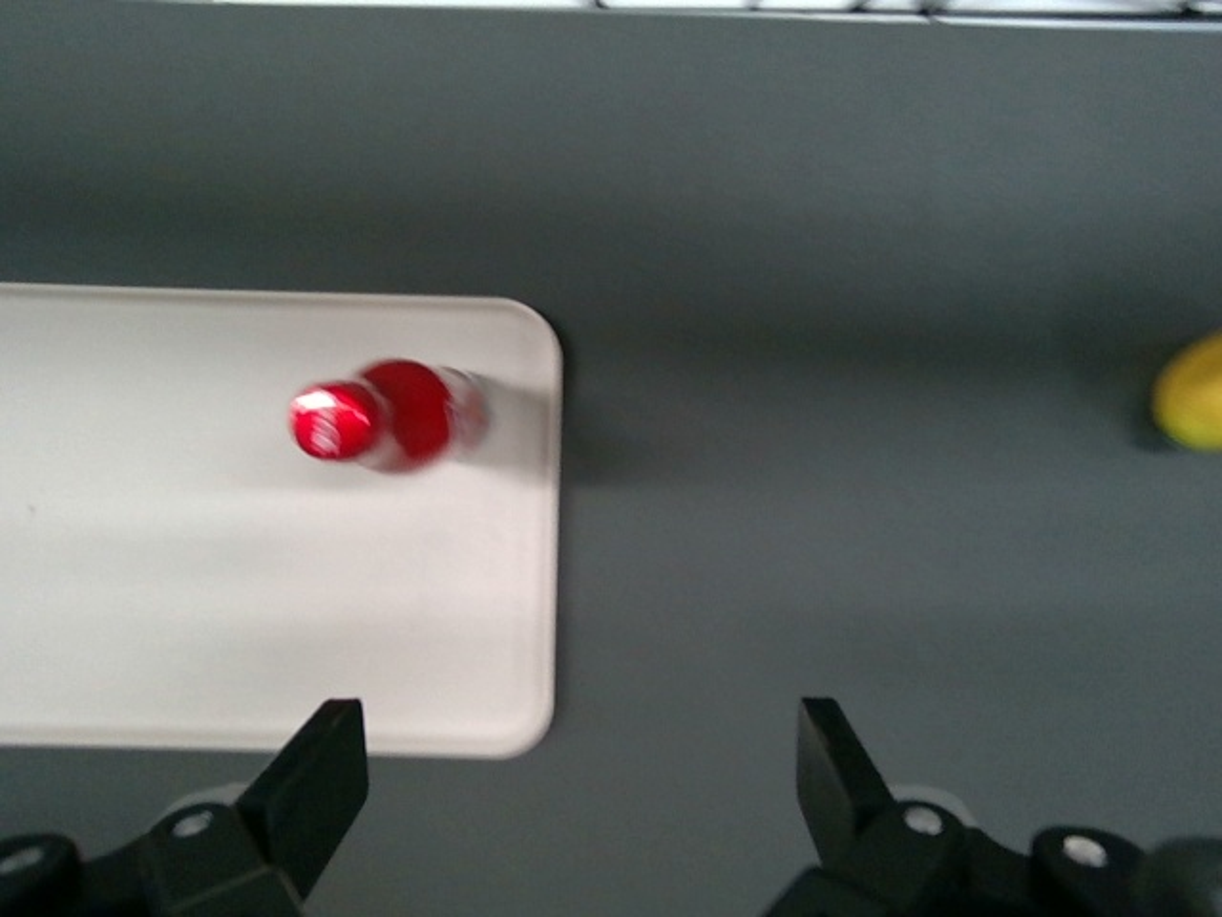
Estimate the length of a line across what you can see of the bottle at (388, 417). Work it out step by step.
Real span: about 4.4 cm
Endpoints: (371, 365), (406, 468)
Span in the image = sqrt((406 - 371)^2 + (468 - 365)^2) = 109 px
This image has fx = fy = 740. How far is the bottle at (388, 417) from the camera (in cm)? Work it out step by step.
Depth = focal length * real span / span in the image = 740 * 4.4 / 109 = 29.9 cm
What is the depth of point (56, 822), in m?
0.440
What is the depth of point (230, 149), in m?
0.417
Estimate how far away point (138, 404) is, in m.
0.425
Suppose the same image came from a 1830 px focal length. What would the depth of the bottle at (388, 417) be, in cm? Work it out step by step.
Depth = focal length * real span / span in the image = 1830 * 4.4 / 109 = 73.9 cm
